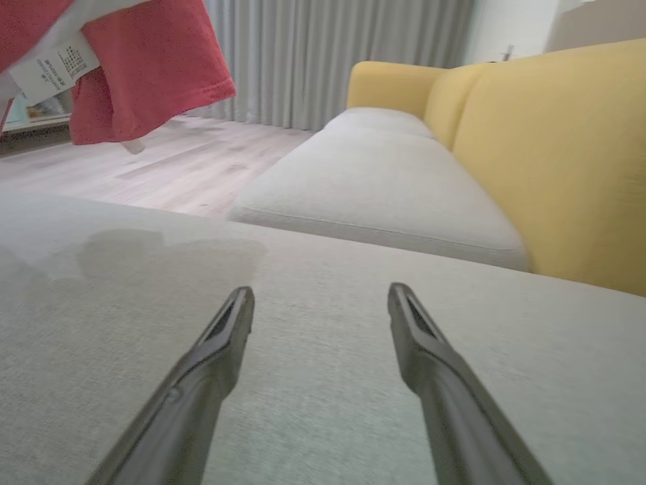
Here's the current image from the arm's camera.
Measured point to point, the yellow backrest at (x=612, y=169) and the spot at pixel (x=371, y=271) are 0.40 m apart.
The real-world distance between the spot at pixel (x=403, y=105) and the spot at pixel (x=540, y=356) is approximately 2.60 m.
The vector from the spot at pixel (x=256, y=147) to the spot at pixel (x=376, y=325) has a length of 2.54 m.
